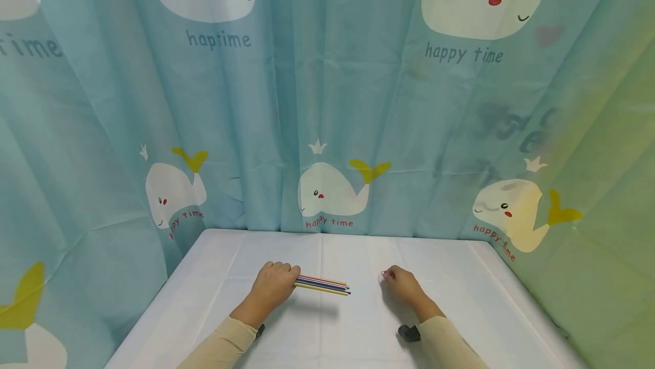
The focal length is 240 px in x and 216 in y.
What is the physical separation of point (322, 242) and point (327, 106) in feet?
1.56

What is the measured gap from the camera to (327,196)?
76.6 centimetres

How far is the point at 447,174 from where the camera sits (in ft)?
2.31

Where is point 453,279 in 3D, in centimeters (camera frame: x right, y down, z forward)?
(35.2, 29.9, 68.0)

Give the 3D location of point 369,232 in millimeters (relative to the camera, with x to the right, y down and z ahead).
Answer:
(144, 189, 835)

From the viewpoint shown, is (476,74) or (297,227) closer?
(476,74)

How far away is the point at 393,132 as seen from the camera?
609 millimetres

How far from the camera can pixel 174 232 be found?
0.76 metres

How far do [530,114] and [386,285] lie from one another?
0.59 meters

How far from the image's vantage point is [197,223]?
83.1 centimetres

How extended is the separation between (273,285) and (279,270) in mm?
36

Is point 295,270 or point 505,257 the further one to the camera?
point 505,257

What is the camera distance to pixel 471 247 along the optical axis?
2.618ft

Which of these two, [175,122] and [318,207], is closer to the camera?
[175,122]

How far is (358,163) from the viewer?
2.202 ft

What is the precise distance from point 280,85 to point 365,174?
337 mm

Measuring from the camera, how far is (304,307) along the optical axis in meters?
0.59

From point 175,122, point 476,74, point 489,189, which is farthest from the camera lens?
point 489,189

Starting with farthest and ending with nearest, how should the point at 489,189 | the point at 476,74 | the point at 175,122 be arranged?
the point at 489,189
the point at 175,122
the point at 476,74

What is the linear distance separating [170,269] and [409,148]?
2.461ft

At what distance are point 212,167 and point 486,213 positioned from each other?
85.9 cm

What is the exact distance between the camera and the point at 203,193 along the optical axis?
30.02 inches

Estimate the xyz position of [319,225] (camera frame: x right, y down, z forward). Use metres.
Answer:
(-0.029, 0.157, 0.822)
